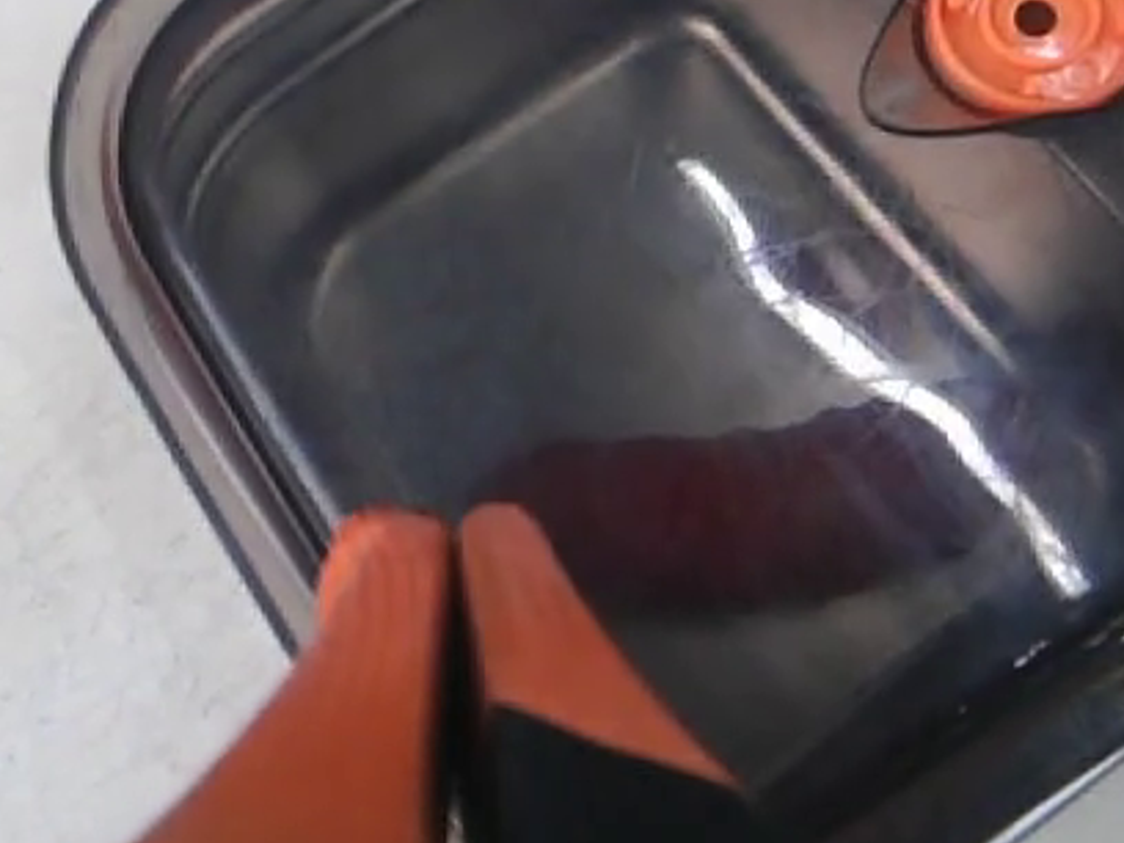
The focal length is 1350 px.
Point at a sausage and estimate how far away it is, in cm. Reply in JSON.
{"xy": [772, 491], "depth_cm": 23.4}
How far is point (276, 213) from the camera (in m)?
0.25
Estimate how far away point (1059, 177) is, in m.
0.24
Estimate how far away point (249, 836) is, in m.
0.07
